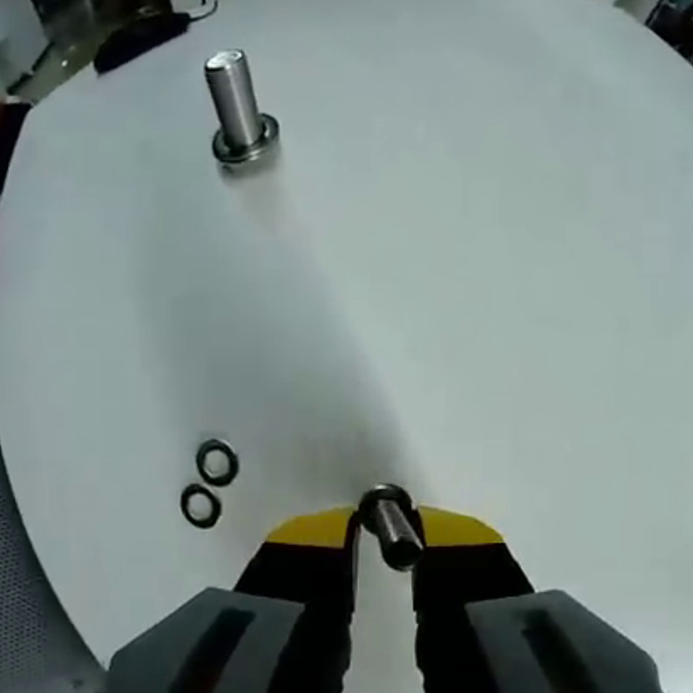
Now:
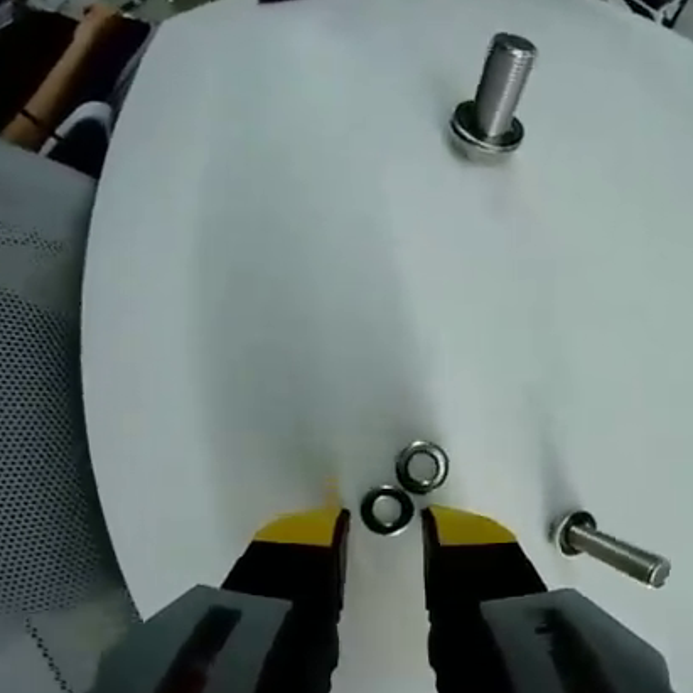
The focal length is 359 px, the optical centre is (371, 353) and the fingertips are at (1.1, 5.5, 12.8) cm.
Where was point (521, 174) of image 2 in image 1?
[288, 173]
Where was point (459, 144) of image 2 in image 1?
[223, 162]
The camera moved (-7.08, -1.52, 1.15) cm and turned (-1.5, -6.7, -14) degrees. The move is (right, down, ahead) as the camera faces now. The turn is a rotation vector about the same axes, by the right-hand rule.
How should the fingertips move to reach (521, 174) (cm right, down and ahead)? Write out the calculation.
Match in image 1: (288, 173)
Lens distortion: too large to triangulate
Depth by eye ≈ 14.7 cm
Right of the camera ≈ 7.3 cm
Down from the camera ≈ -8.7 cm
From the fingertips = (right, down, depth) - fingertips = (7.3, -8.7, 14.7) - (1.1, 5.5, 12.8) = (6.2, -14.2, 1.9) cm
Is that point where the fingertips would close? no
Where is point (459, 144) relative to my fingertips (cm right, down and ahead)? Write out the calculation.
Match in image 1: (223, 162)
Lens distortion: too large to triangulate
Depth by eye ≈ 14.1 cm
Right of the camera ≈ 4.0 cm
Down from the camera ≈ -9.7 cm
From the fingertips = (right, down, depth) - fingertips = (4.0, -9.7, 14.1) - (1.1, 5.5, 12.8) = (2.9, -15.2, 1.3) cm
Is that point where the fingertips would close? no
